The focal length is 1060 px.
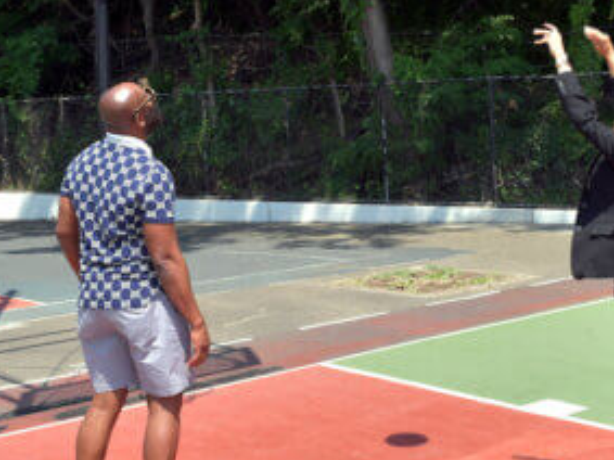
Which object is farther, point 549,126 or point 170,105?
point 170,105

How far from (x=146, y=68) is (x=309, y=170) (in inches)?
353

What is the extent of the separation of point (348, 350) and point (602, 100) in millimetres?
11649

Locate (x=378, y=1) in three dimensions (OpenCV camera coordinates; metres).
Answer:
(1.45, -4.63, 21.15)

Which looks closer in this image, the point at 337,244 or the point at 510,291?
the point at 510,291

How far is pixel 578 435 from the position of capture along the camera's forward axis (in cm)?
614

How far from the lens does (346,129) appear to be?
21.8 m

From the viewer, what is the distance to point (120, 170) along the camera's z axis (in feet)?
14.8

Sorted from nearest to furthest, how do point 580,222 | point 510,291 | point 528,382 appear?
point 580,222 → point 528,382 → point 510,291

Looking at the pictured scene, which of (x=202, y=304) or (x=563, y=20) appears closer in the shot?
(x=202, y=304)

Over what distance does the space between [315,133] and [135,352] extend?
58.1 feet

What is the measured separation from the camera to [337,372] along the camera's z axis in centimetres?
801

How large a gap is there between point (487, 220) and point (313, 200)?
14.2 ft

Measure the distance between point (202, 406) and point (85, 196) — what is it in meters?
3.00

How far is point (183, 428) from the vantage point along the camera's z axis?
22.1 feet

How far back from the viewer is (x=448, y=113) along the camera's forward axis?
19713 mm

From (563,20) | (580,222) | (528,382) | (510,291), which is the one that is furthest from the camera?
(563,20)

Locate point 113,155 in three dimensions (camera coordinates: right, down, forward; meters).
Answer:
(-0.81, -0.32, 4.54)

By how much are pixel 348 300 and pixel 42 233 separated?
1230cm

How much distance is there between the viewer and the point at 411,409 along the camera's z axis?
687 cm

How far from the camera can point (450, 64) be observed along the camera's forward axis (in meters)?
21.2

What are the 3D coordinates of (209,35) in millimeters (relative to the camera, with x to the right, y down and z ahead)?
(-2537, -5062, 27512)

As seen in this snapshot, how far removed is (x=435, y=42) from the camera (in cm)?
2343
